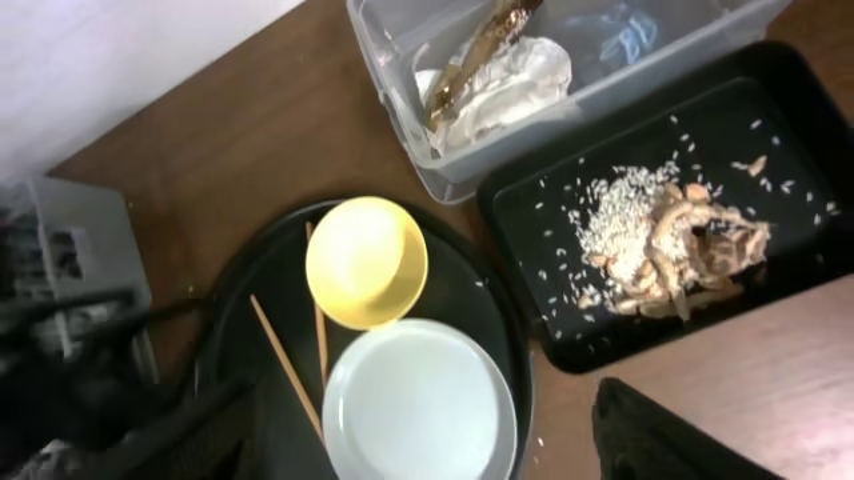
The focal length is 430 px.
- three-part gripper move to the black tray @ <761, 86>: Right by 11.3 in, up by 1.5 in, forward by 12.6 in.
- left/right shift for the yellow bowl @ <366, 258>: Left by 2.4 in.
- remaining TCP advance to the yellow bowl: 12.6 in.
